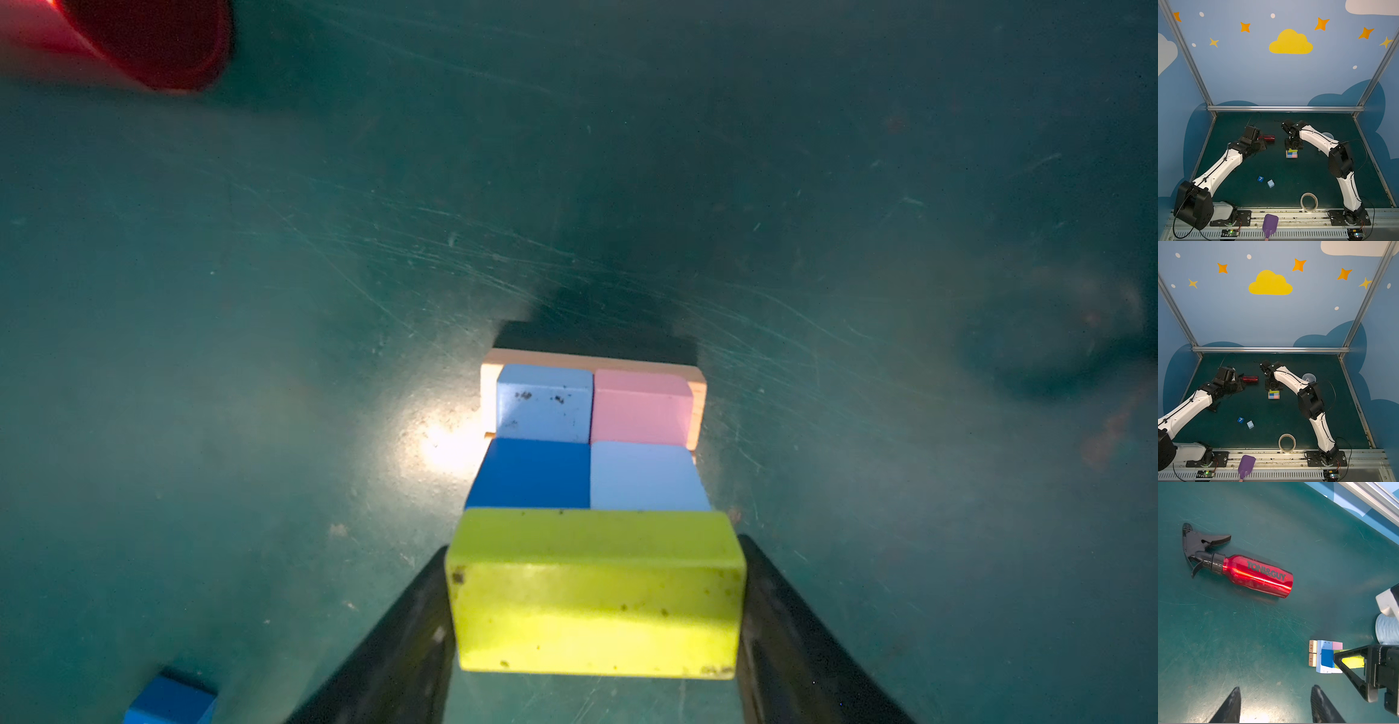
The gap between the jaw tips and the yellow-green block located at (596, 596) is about 0.014 m.
